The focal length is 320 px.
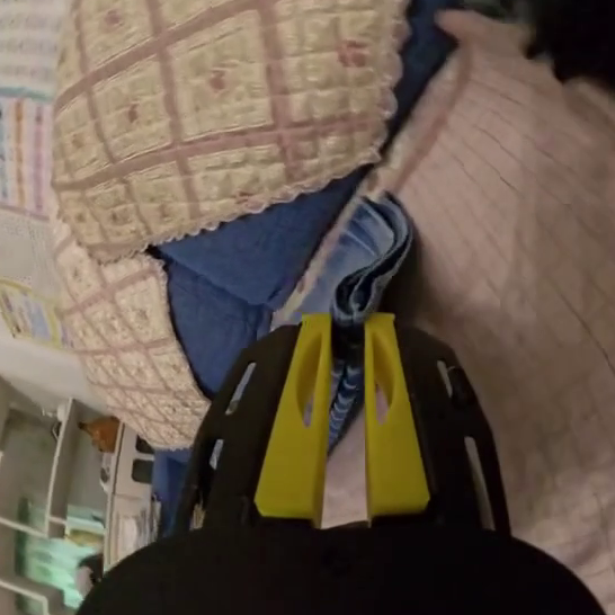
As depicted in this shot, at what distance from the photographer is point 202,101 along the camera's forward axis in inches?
15.29

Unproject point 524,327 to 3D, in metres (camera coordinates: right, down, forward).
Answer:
(0.147, 0.013, 0.182)

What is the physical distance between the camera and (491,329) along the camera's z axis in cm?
20.8

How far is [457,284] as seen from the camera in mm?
251

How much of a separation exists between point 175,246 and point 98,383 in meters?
0.99

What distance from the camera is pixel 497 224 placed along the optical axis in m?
0.22

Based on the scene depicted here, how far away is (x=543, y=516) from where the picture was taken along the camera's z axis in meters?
0.13

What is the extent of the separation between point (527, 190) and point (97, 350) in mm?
1235

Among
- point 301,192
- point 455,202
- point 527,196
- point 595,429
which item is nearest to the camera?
point 595,429

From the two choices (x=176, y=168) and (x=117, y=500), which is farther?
(x=117, y=500)

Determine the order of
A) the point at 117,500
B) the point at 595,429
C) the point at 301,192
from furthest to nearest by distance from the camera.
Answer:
the point at 117,500
the point at 301,192
the point at 595,429

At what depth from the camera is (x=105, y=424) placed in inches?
77.77

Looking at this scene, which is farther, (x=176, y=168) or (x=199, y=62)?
(x=176, y=168)

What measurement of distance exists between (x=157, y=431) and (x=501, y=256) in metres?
1.41

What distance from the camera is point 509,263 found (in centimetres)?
20.3

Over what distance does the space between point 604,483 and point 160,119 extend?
0.64 m

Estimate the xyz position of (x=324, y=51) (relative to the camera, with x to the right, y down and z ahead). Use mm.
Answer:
(8, -299, 302)

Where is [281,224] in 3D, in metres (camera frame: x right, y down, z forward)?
(-0.045, -0.132, 0.502)

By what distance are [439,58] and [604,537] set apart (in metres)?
0.50

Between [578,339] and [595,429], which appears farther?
[578,339]

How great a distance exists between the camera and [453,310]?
0.821ft

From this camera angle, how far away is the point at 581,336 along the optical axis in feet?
0.46

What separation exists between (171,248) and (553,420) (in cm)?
70.3
